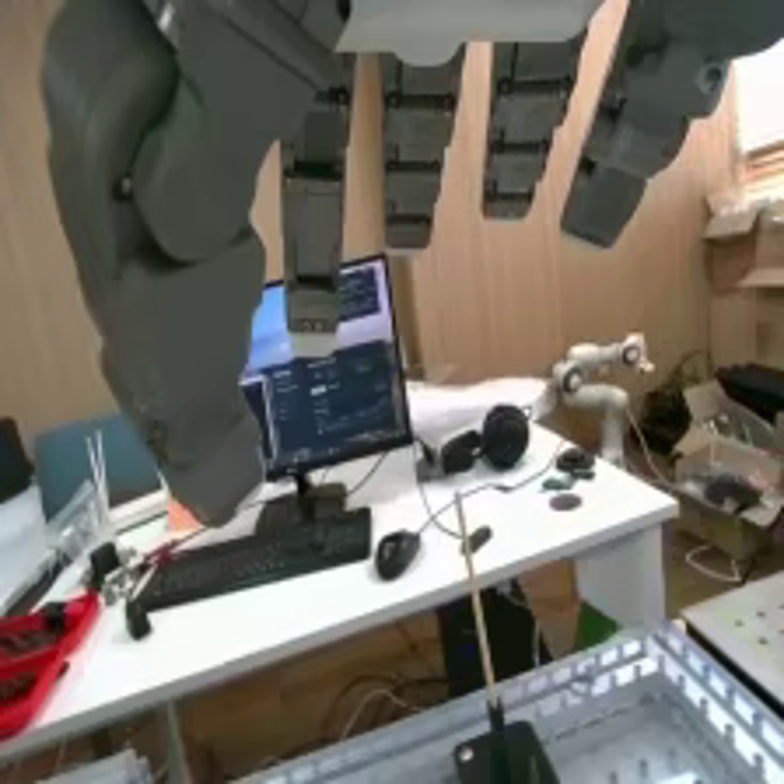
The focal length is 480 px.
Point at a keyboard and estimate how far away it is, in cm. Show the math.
Pixel: (348, 537)
Edge pixels: (145, 586), (370, 533)
Size in pixels = √((370 - 145)² + (586 - 533)²) = 231 px
Actual size ≈ 42.8 cm
Distance = focal length · actual size / size in pixels = 480 · 42.8 / 231 = 88.9 cm
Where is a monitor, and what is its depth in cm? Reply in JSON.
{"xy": [348, 404], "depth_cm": 104.5}
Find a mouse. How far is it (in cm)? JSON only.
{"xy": [397, 551], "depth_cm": 79.1}
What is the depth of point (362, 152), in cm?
264.2
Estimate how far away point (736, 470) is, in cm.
200.0
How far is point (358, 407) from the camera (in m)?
1.045
